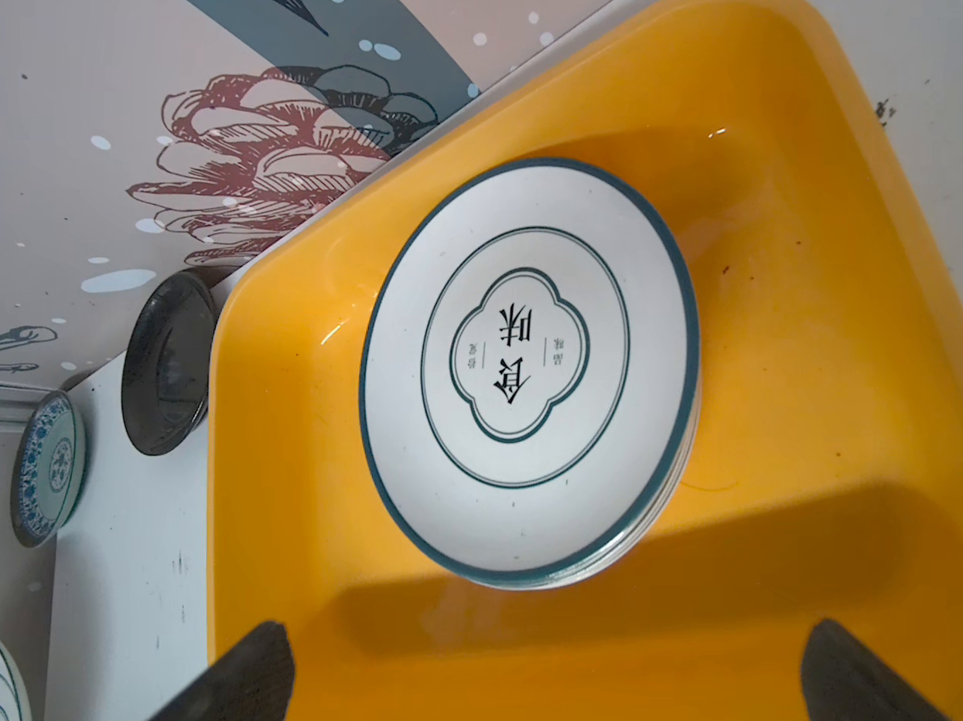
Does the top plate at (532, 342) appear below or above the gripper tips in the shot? Above.
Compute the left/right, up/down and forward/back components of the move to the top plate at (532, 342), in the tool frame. Left by 0.5 centimetres, down by 2.2 centimetres, forward by 16.2 centimetres.
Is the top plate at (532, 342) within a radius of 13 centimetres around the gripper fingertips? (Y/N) N.
